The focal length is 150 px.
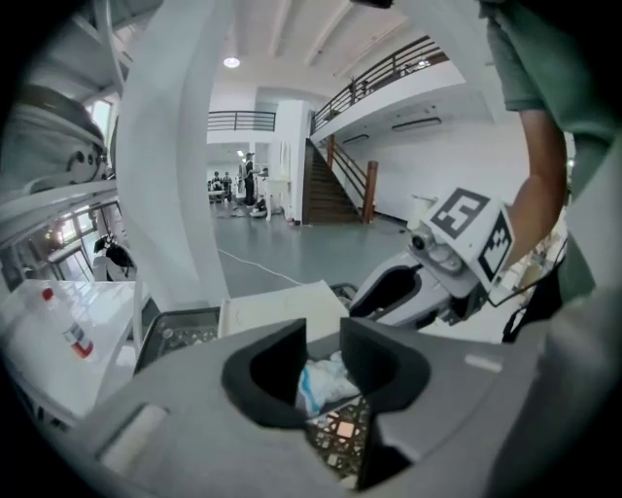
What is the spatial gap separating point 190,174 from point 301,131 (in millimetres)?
2513

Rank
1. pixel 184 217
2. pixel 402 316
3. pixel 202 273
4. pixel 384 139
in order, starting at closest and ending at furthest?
pixel 402 316, pixel 184 217, pixel 202 273, pixel 384 139

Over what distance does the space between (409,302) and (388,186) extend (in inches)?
168.71

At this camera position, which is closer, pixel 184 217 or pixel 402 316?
pixel 402 316

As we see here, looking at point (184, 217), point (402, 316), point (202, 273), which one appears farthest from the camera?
point (202, 273)

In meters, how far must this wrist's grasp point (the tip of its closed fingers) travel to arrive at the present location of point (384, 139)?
4.79

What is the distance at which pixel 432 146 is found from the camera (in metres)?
2.29

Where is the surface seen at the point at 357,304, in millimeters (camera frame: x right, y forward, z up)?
(50, 179, -70)

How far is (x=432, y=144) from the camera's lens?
7.471ft

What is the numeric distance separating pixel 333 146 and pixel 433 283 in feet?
17.09

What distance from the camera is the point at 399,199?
3.36 metres

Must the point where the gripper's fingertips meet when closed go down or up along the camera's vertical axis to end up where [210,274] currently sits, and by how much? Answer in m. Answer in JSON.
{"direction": "down", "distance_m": 0.040}

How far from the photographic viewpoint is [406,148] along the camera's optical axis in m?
2.84

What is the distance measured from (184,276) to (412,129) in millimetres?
4554

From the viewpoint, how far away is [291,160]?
2.63m

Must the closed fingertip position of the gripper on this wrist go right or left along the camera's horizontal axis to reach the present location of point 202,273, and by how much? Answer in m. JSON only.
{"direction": "left", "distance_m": 0.442}

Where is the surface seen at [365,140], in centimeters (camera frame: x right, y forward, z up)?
(148.0, 382.4, 341.1)

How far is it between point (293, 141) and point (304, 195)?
3.558 feet

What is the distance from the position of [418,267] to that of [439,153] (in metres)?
3.80

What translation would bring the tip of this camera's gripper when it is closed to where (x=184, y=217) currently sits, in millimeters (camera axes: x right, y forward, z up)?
(-445, 267, 161)

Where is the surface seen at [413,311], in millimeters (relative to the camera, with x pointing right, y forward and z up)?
(98, 130, -63)

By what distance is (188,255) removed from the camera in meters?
0.42

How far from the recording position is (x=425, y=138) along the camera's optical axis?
93.64 inches

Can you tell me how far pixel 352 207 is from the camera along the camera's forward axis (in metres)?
3.46

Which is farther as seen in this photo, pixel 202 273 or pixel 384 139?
pixel 384 139

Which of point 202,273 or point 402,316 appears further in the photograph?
point 202,273

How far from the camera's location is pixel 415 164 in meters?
2.78
